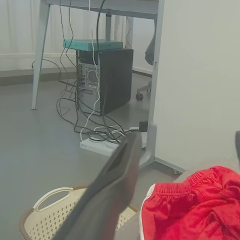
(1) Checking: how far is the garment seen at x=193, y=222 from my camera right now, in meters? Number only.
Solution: 0.290
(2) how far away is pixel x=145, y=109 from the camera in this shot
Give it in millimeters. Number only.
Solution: 2024
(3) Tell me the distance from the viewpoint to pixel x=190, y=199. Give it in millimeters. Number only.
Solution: 312
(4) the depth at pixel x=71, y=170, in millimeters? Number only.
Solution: 1163
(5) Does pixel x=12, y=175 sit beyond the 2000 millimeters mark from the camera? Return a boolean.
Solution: false
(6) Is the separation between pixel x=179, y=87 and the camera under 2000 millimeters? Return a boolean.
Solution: true
